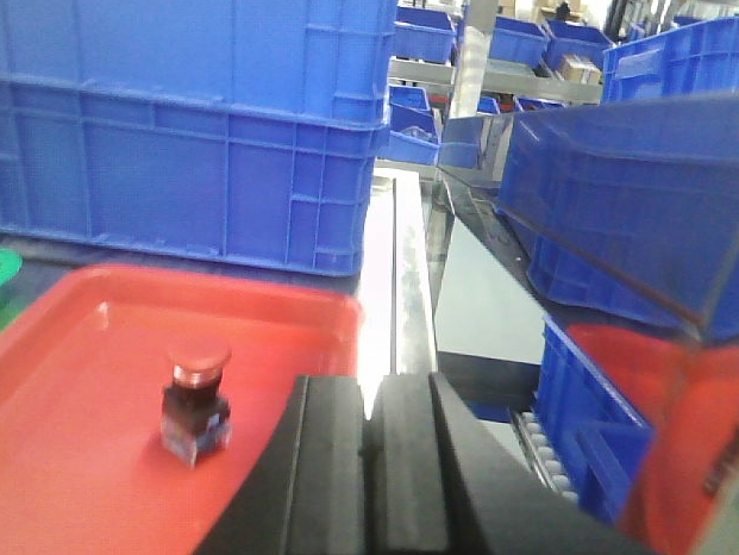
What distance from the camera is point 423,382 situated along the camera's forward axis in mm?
115

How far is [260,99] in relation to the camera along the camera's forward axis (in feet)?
1.713

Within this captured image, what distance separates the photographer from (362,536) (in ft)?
0.246

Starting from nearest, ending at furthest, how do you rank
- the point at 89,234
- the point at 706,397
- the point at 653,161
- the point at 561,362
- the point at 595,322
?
the point at 706,397
the point at 653,161
the point at 595,322
the point at 89,234
the point at 561,362

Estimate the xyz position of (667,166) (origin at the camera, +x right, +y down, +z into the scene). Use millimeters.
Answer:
(96, -36, 191)

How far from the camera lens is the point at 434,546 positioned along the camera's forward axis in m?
0.077

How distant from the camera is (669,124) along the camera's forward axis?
19.1 centimetres

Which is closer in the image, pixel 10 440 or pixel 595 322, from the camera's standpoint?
pixel 595 322

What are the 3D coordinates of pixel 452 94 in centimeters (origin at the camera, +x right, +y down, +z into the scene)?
(12.3, -27.0, 85.9)

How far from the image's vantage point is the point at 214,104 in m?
0.518

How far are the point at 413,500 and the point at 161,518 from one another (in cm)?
28.5

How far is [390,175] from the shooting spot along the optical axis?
2.977ft

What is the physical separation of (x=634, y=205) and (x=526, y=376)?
0.850m

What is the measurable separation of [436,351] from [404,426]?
383 millimetres

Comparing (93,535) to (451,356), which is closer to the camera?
(93,535)

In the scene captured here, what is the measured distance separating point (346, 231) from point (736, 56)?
0.437 m

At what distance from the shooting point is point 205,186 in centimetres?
56.1

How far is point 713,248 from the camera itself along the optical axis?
0.530 ft

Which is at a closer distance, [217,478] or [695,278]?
[695,278]

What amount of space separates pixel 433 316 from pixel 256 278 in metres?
0.180

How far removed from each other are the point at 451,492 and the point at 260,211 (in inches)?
20.01

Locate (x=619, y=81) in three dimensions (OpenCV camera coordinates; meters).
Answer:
(0.320, -0.251, 0.750)

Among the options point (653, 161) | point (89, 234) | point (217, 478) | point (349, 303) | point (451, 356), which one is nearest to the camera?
point (653, 161)
